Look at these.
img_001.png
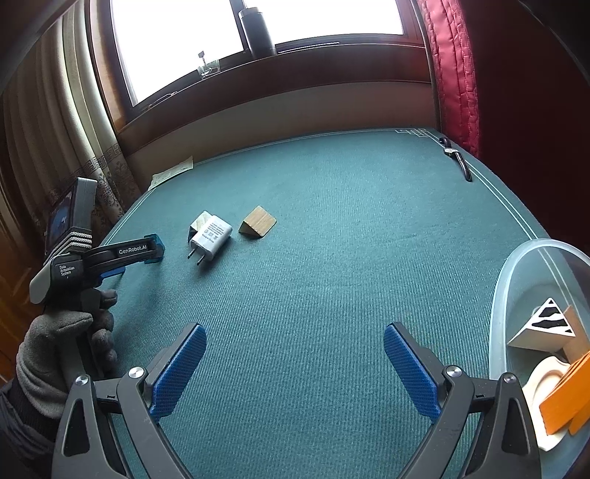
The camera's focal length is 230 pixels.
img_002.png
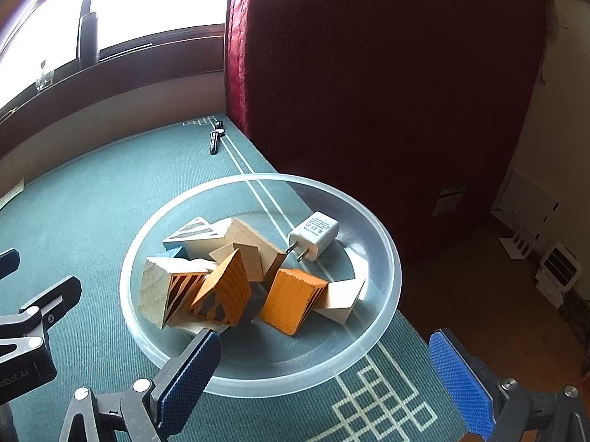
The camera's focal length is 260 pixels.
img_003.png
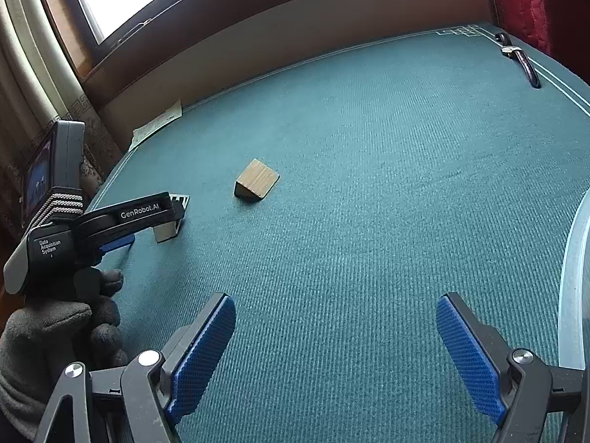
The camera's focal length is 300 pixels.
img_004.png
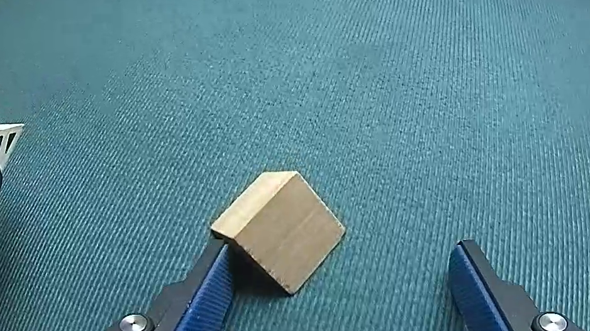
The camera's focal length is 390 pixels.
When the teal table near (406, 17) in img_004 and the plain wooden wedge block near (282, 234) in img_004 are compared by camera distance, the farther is the teal table.
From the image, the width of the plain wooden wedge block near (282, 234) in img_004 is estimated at 34 millimetres.
